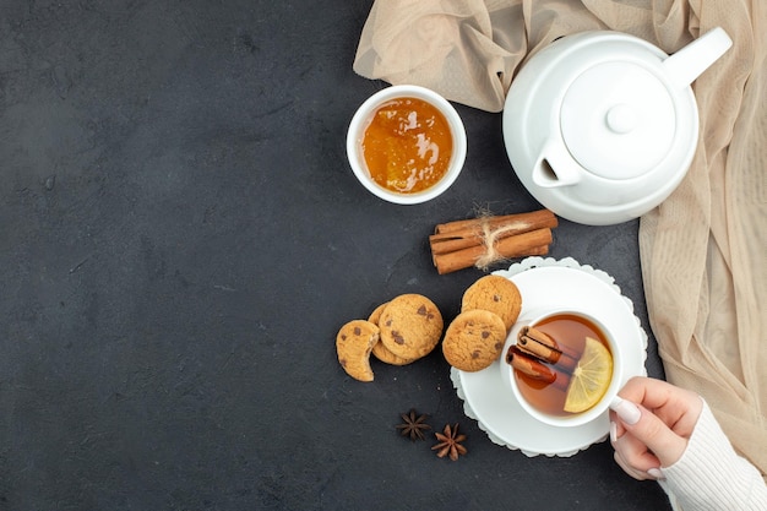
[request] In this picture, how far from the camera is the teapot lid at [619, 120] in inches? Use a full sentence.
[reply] Seen from the camera, the teapot lid at [619, 120] lies at a depth of 36.4 inches.
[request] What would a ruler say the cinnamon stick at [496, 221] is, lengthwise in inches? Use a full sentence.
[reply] At its longest, the cinnamon stick at [496, 221] measures roughly 3.9 inches.
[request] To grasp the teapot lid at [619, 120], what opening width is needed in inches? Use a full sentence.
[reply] Side to side, the width of the teapot lid at [619, 120] is about 3.5 inches.
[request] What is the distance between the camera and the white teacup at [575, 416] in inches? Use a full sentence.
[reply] The range from the camera to the white teacup at [575, 416] is 36.6 inches.
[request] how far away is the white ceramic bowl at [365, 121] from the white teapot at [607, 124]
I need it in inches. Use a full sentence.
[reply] The estimated distance from the white ceramic bowl at [365, 121] to the white teapot at [607, 124] is 7.8 inches.
